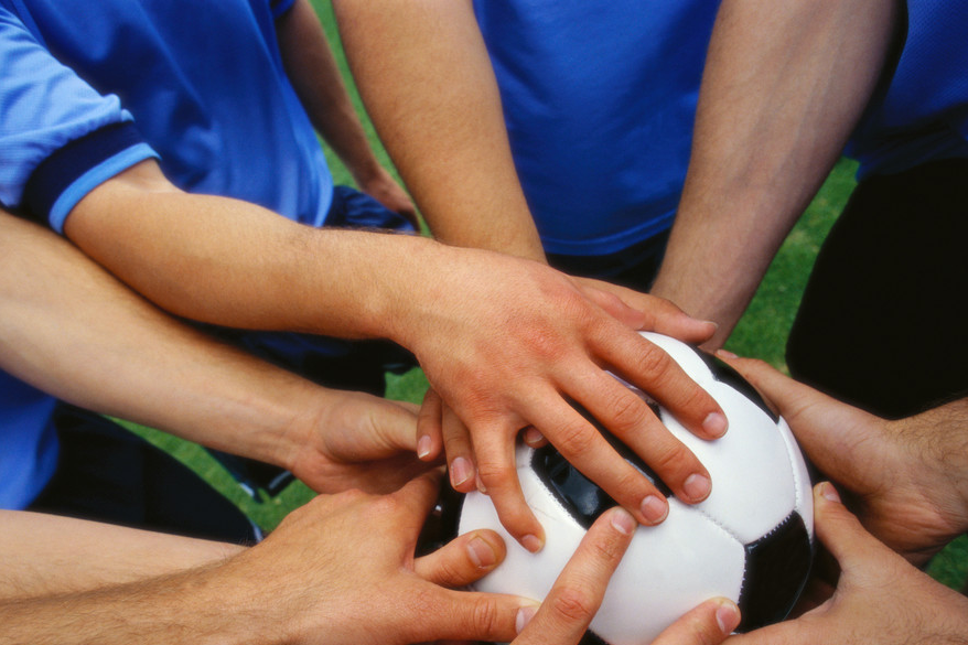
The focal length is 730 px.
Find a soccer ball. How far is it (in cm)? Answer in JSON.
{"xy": [691, 537], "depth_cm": 43.0}
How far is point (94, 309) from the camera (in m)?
0.569
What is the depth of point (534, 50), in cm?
63.2
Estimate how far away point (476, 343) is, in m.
0.444
